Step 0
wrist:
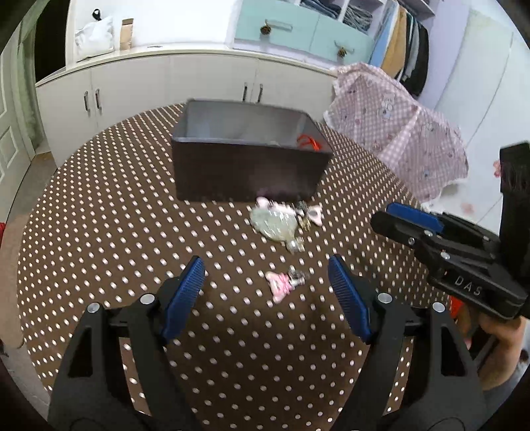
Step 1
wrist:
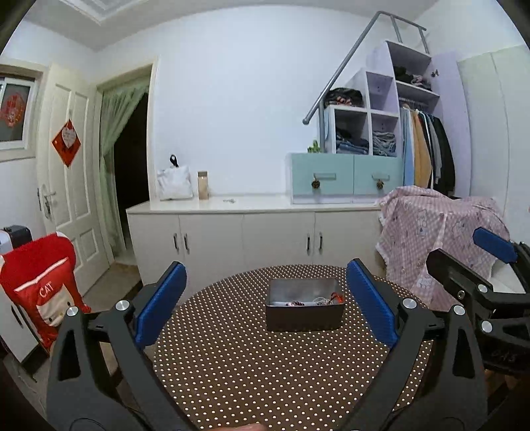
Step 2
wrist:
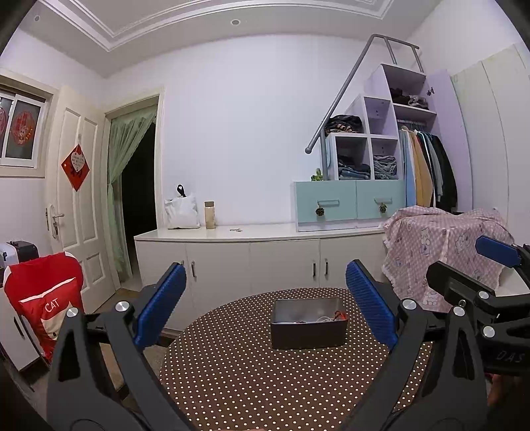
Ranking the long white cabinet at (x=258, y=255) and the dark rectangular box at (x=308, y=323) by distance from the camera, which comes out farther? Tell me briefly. The long white cabinet is deeper.
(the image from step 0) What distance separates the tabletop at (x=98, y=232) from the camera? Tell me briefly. Maybe 5.4 inches.
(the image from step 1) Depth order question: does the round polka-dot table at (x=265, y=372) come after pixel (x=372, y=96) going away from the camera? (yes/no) No.
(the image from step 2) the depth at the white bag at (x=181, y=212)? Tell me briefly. Roughly 55.8 inches from the viewpoint.
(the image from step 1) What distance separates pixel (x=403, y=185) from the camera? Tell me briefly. 42.1 inches.
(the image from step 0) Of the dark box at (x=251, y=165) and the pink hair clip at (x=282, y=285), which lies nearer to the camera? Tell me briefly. The pink hair clip is closer.
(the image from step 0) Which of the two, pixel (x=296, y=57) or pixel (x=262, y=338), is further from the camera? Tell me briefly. It's pixel (x=296, y=57).
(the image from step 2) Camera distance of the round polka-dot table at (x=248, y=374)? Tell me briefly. The round polka-dot table at (x=248, y=374) sits about 9.9 inches away.
